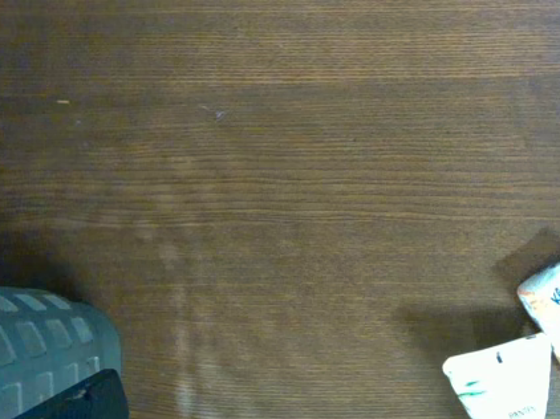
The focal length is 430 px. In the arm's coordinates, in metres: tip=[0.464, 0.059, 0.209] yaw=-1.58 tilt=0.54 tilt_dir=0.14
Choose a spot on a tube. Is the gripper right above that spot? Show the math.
Tube: pixel (498, 375)
Spot straight below the gripper: (369, 311)
Gap right in the image ≈ 0.081 m
Gap up in the image ≈ -0.036 m
Image right, in the arm's axes = (cos(yaw), sin(yaw)) = (cos(-1.58), sin(-1.58)) = (-0.009, -1.000)
Image up, in the arm's axes = (-sin(yaw), cos(yaw)) = (1.000, -0.009)
Move = gap right × image right + gap up × image up = 0.081 × (-0.009, -1.000) + (-0.036) × (1.000, -0.009) = (-0.037, -0.081) m
Goal = tip + move = (0.464, 0.059) + (-0.037, -0.081) = (0.427, -0.022) m
Length of the move = √((-0.037)² + (-0.081)²) = 0.089 m
Lined up (within 0.02 m)? 0.089 ≥ 0.02, so no
